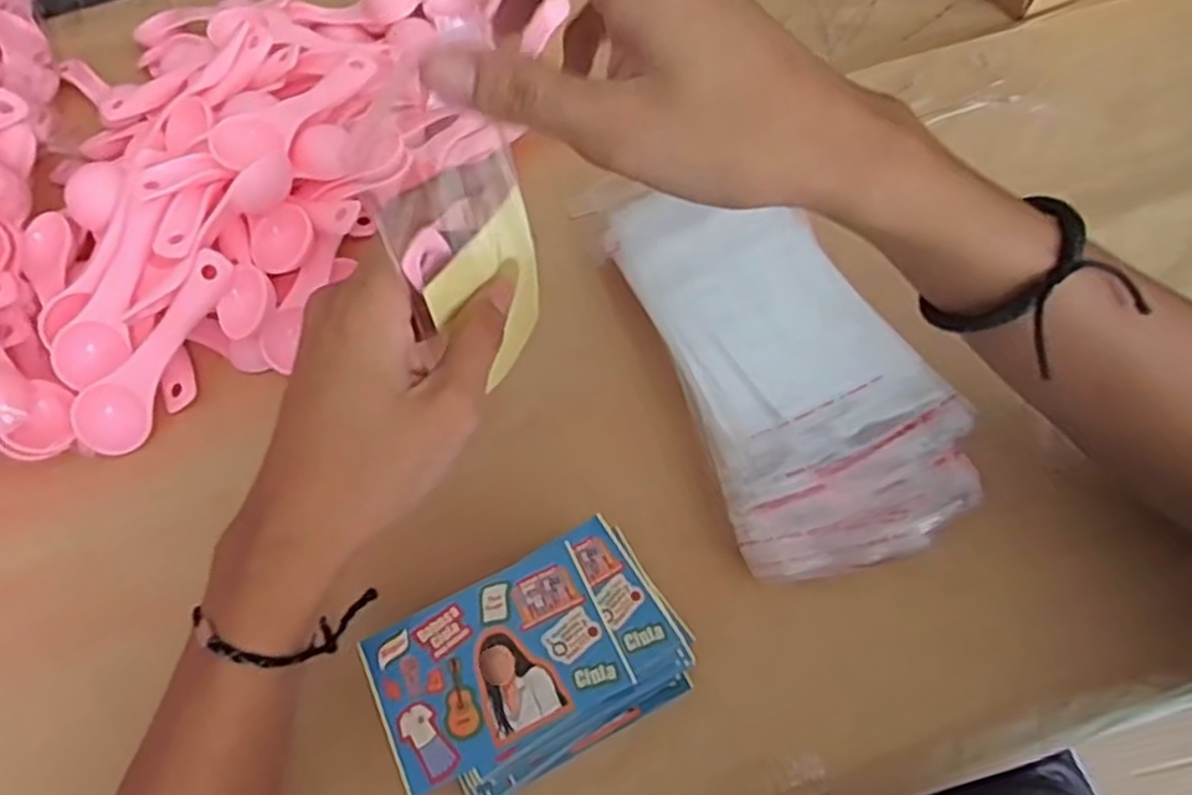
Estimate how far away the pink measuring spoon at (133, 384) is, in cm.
39.2
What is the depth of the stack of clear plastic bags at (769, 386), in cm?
38.6
